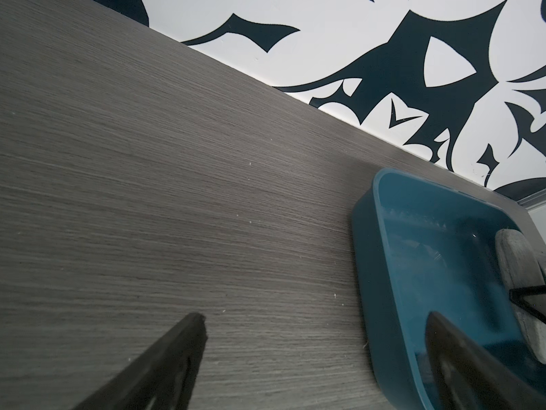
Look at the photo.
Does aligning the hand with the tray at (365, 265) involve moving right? yes
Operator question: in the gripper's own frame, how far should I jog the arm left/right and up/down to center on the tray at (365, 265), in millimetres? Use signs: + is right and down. (65, 90)
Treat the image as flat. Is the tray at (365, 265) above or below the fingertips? above
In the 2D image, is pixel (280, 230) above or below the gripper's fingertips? above
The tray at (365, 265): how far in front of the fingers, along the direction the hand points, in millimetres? 135
